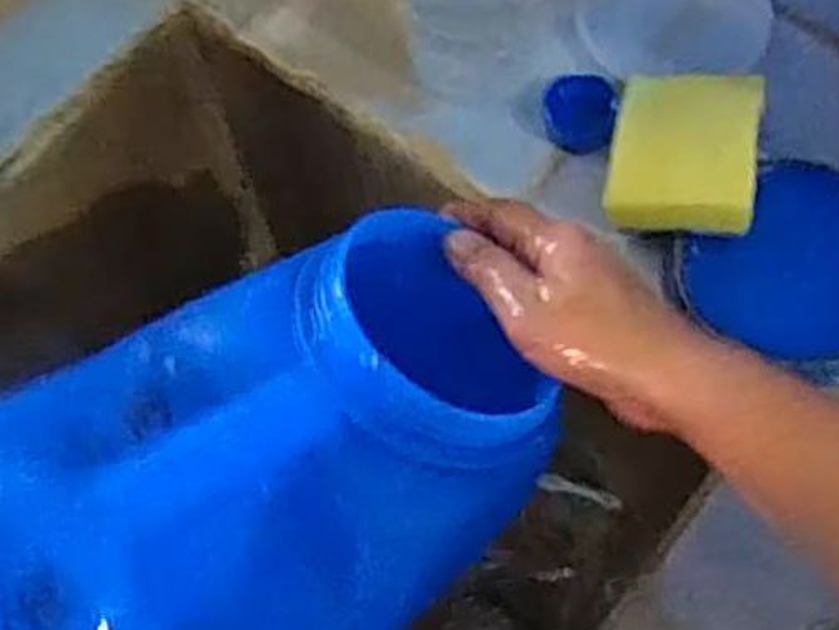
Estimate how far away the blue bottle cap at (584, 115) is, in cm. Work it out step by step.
Edges: (580, 73), (580, 156)
Physical span ~ 4.6 cm
Span in pixels = 156 - 73 = 83 px
Focal length ~ 1010 px
Distance = focal length * physical span / span in pixels = 1010 * 4.6 / 83 = 56.0 cm
